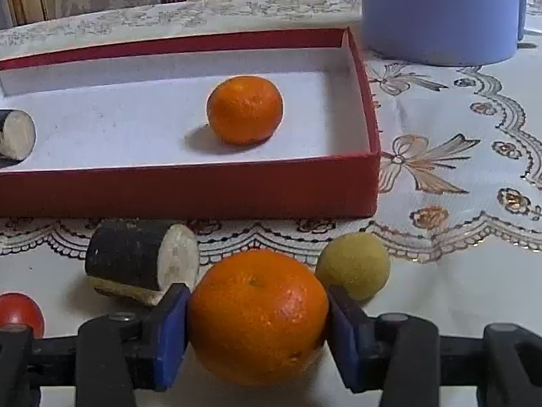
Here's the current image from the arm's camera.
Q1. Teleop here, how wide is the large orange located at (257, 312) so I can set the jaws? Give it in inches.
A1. Around 1.4 inches

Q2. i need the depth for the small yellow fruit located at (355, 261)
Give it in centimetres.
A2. Around 18.0 centimetres

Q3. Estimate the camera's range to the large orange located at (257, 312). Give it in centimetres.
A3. Around 12.0 centimetres

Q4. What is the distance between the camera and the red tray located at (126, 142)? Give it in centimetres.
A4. Around 31.8 centimetres

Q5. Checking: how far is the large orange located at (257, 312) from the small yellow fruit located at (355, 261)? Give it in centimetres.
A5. Around 7.0 centimetres

